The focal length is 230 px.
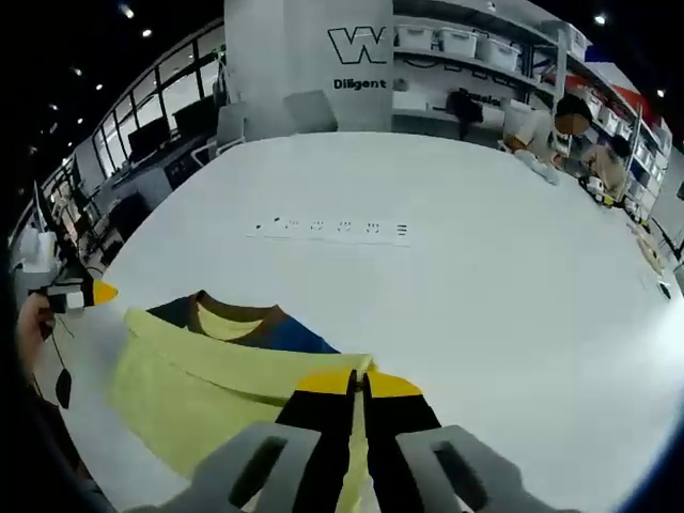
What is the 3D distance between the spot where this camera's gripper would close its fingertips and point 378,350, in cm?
7.9

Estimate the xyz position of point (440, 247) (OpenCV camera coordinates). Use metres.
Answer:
(0.122, -0.025, 0.291)

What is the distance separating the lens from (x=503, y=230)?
31.4cm

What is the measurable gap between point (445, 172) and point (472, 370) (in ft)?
1.440

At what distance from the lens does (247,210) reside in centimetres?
38.8

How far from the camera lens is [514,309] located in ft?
0.703

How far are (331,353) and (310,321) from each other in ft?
0.148

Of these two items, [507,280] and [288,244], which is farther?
[288,244]

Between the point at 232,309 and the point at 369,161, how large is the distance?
1.470ft

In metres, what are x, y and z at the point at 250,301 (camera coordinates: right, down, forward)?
(-0.119, 0.043, 0.245)

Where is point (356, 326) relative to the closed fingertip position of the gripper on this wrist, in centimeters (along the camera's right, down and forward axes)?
(-0.7, 0.5, 9.2)

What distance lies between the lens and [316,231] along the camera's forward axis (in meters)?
0.327

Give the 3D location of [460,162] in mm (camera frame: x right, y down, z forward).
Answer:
(292, -278, 514)

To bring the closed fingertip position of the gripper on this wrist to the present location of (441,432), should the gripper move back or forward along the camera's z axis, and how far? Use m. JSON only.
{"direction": "back", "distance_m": 0.077}

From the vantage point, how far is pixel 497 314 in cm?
21.3

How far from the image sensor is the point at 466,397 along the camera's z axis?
0.159 metres

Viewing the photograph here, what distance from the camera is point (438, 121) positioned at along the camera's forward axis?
1465 millimetres

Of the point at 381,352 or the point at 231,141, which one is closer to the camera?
the point at 381,352

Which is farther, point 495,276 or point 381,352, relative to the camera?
point 495,276

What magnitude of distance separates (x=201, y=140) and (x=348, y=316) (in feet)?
7.556

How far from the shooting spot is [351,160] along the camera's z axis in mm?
517

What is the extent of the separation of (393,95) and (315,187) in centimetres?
154.7

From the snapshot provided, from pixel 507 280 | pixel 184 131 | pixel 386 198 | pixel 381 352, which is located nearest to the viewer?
pixel 381 352

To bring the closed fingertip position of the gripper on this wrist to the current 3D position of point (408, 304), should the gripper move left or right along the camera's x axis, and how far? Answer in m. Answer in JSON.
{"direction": "right", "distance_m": 0.050}

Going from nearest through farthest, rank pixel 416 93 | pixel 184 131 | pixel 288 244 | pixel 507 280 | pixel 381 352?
1. pixel 381 352
2. pixel 507 280
3. pixel 288 244
4. pixel 416 93
5. pixel 184 131

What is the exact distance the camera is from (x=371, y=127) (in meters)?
2.074

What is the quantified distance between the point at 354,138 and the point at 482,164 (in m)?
0.417
